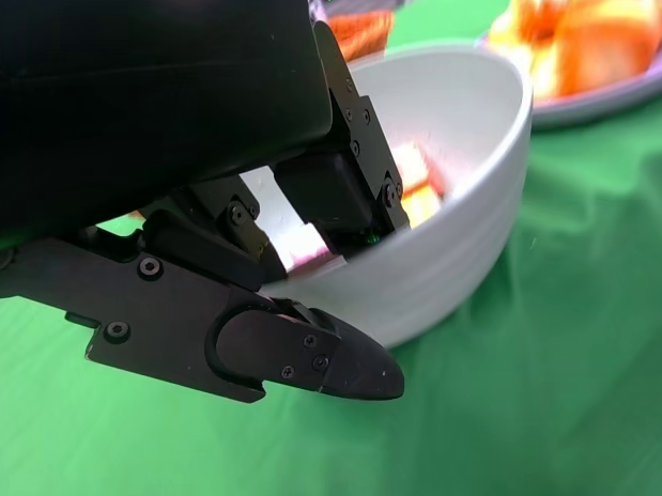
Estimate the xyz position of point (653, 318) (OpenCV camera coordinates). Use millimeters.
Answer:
(138, 30, 174)

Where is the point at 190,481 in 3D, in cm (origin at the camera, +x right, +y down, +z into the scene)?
(-7.1, 11.9, 21.2)

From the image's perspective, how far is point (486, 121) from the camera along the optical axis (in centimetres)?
22.1

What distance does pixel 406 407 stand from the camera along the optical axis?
0.632 feet

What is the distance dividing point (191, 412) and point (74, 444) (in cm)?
8.8

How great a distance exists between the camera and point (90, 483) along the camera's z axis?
237mm

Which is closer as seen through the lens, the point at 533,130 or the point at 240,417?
the point at 240,417

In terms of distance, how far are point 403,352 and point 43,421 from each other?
260 millimetres

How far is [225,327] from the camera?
91 millimetres

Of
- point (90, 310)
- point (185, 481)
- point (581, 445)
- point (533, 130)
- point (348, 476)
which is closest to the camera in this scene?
point (90, 310)

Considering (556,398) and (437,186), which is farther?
(437,186)

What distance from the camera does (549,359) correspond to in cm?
18.1

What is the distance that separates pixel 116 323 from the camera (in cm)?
7.9

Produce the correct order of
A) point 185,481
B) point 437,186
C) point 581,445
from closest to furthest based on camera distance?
point 581,445, point 185,481, point 437,186

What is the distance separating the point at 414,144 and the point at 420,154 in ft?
0.040

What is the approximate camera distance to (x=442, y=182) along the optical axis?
24.9cm

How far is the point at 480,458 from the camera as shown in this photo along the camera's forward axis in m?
0.164

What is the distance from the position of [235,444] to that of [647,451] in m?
0.180

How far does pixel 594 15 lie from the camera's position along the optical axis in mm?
253

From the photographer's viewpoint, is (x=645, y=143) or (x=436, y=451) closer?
(x=436, y=451)

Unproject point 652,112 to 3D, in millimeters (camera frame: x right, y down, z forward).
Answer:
(204, -86, 259)

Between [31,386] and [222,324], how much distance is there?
33.1 cm

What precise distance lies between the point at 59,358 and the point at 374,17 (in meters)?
0.397
